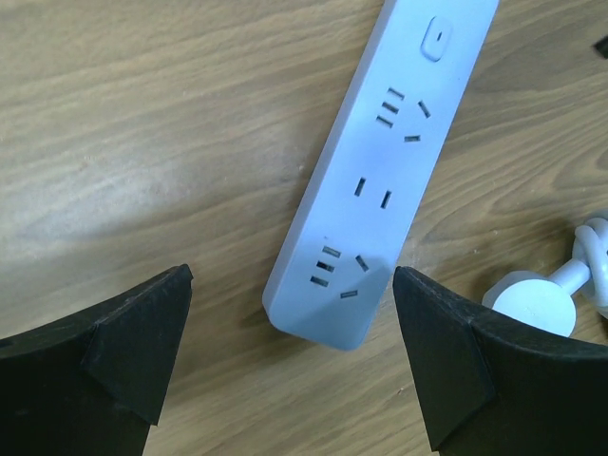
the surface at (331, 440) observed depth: 7.2 inches
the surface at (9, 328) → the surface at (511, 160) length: 9.8 inches
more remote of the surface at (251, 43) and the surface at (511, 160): the surface at (511, 160)
